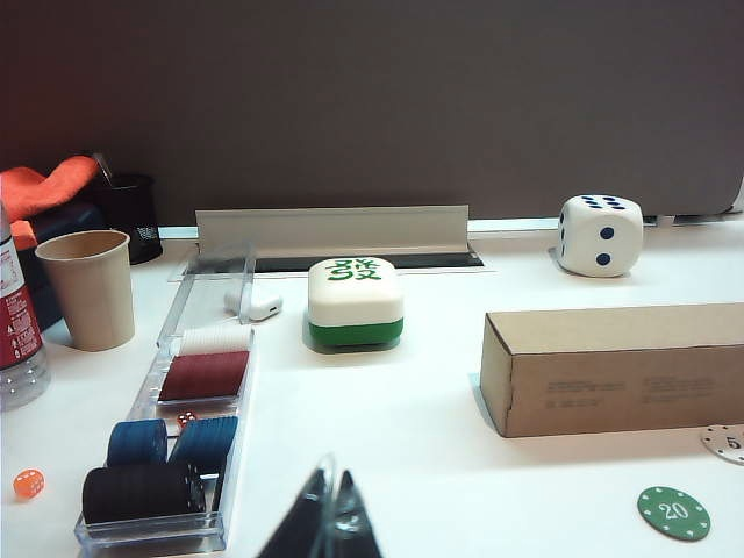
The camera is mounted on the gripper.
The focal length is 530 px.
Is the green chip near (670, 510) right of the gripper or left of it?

right

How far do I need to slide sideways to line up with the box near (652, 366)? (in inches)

right 7.5 inches

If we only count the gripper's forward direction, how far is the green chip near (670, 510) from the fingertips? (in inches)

around 5.6 inches

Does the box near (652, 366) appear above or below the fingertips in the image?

above

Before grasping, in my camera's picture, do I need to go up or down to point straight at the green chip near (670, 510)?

down

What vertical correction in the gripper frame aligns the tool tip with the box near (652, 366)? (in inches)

down 5.7 inches

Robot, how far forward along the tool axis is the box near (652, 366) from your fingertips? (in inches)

around 8.7 inches

